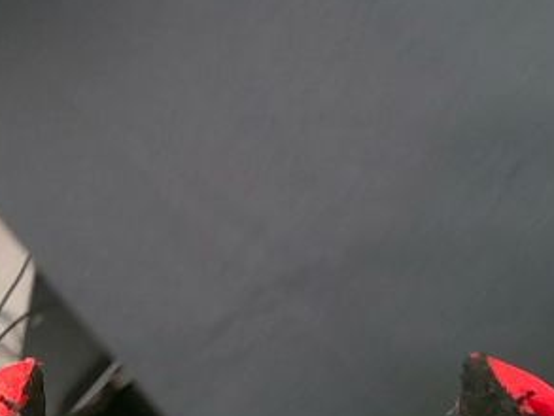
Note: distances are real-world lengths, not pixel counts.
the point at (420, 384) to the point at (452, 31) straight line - 11 cm
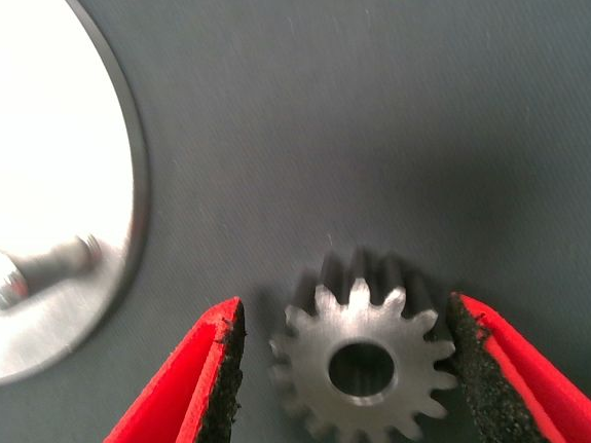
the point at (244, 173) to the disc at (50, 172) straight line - 5 cm
